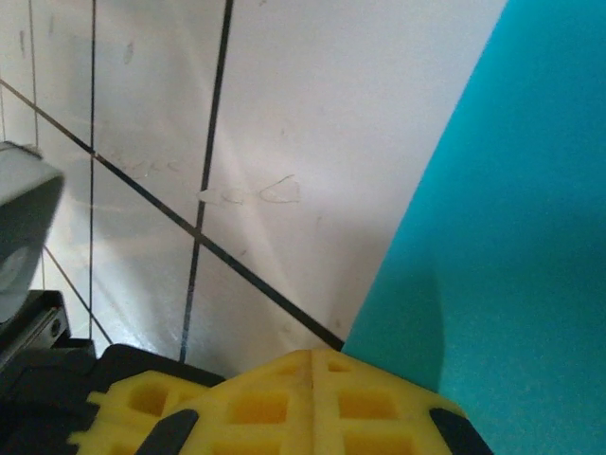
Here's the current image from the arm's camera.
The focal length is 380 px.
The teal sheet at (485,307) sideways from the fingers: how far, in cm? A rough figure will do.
Roughly 3 cm to the right.
